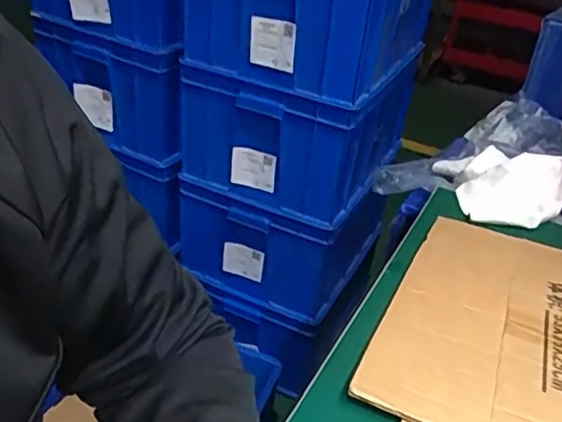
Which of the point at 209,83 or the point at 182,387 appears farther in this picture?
the point at 209,83

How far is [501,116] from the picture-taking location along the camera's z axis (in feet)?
4.023

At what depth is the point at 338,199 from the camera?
129.5 cm

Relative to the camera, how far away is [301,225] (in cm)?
135.5

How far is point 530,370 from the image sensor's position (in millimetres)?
636

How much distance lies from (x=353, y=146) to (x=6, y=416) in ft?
3.560

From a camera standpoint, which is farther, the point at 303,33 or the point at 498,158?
the point at 303,33

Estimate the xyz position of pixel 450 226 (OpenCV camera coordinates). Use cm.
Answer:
(23.8, 2.2, 84.7)

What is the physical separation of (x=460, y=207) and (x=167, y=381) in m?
0.685

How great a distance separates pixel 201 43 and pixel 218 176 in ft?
0.980

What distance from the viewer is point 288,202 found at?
1.332 meters

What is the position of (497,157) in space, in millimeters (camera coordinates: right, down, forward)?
(347, -85, 965)

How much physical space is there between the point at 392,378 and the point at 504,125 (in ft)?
2.582

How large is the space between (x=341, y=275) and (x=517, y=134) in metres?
0.636

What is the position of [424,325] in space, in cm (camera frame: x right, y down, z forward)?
(16.2, 12.9, 68.1)

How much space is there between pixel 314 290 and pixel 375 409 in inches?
38.17

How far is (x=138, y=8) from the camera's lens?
1284mm

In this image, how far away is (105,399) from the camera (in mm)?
359

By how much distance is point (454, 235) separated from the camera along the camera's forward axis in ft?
2.721

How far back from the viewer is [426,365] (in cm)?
62.9

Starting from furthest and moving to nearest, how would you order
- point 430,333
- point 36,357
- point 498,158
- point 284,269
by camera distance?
point 284,269
point 498,158
point 430,333
point 36,357

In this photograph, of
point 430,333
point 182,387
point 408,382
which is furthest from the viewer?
point 430,333

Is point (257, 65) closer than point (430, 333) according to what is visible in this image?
No
